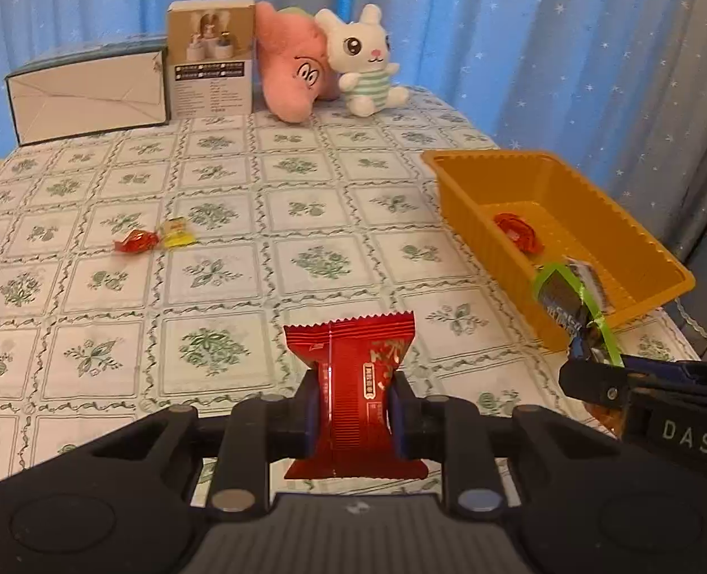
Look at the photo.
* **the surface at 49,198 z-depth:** 41 centimetres
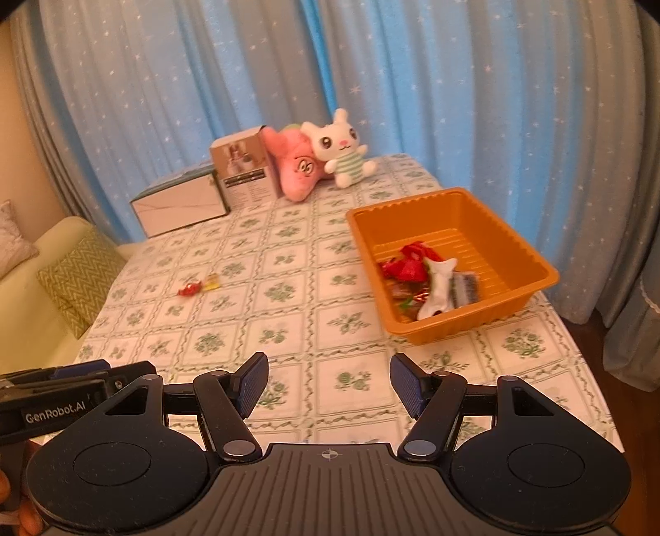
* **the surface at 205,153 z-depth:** 101 centimetres
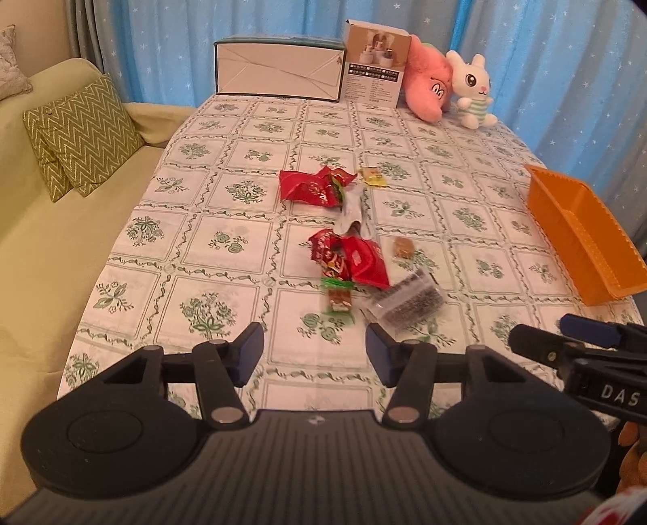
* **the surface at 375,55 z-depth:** 53 centimetres
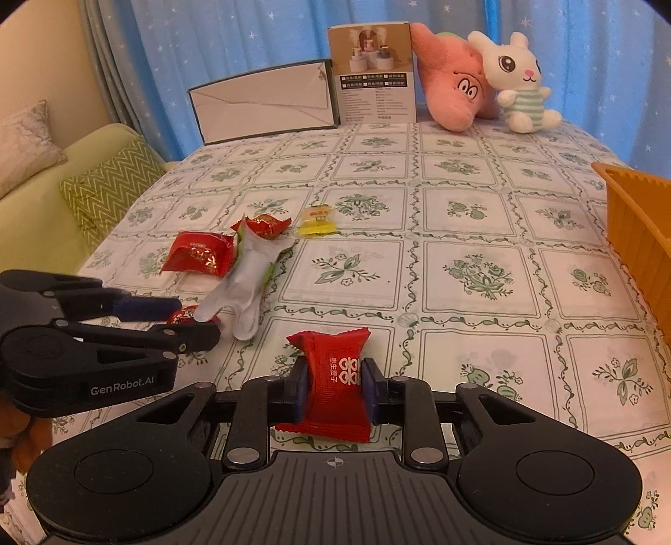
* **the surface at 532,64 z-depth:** 33 centimetres
